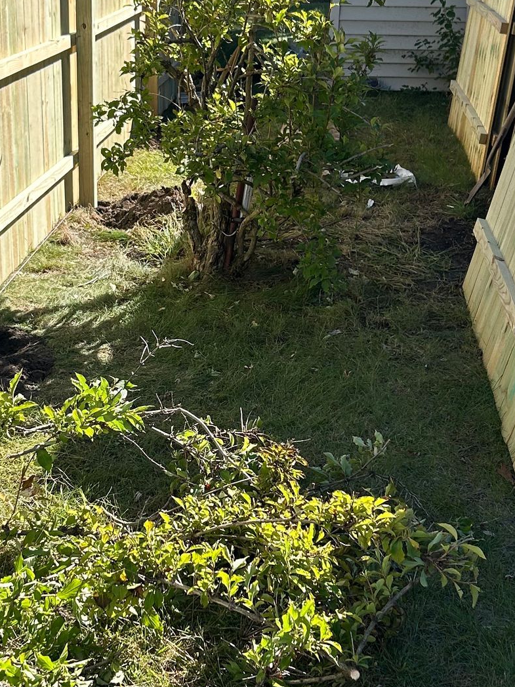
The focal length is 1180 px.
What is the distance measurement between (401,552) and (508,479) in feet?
3.89

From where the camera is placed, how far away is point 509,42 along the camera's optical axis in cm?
803

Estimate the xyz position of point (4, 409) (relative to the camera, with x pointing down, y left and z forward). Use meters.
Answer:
(0.20, 0.79, 3.62)

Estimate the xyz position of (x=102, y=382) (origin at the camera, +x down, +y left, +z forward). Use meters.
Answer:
(0.11, 0.45, 3.40)

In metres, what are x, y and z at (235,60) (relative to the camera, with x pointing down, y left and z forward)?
(-1.52, 0.12, 6.35)

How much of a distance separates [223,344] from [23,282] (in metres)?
1.49

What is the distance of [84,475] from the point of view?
4.37 meters

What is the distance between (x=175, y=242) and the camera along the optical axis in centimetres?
725

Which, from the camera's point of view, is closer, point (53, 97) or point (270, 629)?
point (270, 629)

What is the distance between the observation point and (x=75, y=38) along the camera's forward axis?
802 cm

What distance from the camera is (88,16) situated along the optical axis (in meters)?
8.11

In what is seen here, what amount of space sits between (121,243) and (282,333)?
6.76 ft

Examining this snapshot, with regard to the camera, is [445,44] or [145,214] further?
[445,44]

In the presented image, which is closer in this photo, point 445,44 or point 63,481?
point 63,481

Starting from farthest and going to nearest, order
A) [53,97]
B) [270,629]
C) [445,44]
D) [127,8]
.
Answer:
[445,44], [127,8], [53,97], [270,629]

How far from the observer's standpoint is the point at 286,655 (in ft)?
10.0

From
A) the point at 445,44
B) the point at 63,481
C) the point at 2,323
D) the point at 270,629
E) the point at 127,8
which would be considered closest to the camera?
the point at 270,629

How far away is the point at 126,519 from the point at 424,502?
3.48ft

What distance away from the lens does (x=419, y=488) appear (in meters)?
4.33

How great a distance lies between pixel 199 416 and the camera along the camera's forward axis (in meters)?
4.96

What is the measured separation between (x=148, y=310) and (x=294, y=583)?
3.21 m

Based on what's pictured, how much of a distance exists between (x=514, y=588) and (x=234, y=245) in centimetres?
331

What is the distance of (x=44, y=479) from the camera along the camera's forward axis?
14.0 feet
